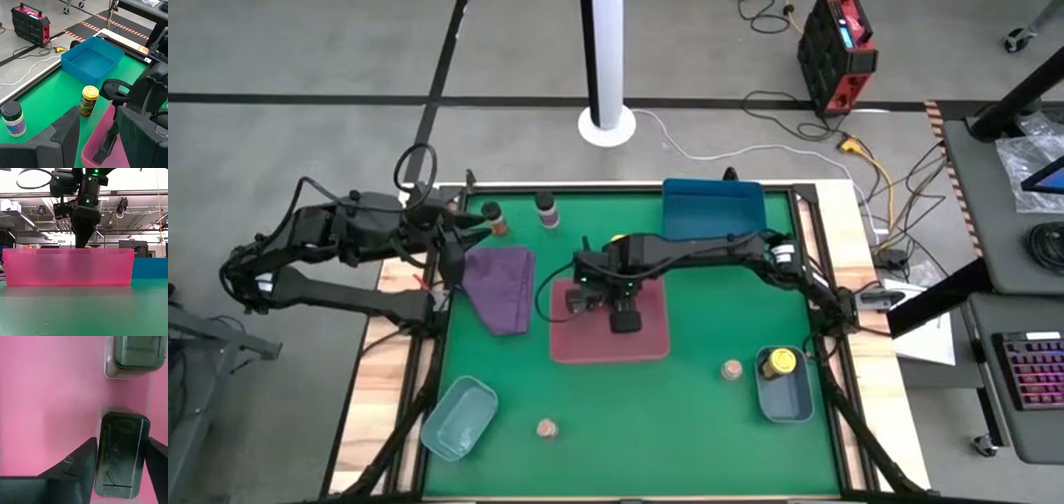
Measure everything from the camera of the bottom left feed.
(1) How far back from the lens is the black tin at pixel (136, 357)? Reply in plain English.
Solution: 86 mm from the camera.
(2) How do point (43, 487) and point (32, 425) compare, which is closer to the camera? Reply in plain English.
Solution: Point (43, 487), it seems.
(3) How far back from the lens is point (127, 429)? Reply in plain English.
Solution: Maybe 93 mm.
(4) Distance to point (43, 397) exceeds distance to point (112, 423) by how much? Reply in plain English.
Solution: Just about 84 mm.
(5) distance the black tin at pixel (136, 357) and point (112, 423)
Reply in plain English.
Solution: My estimate is 42 mm.
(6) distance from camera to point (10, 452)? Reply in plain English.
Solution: About 192 mm.
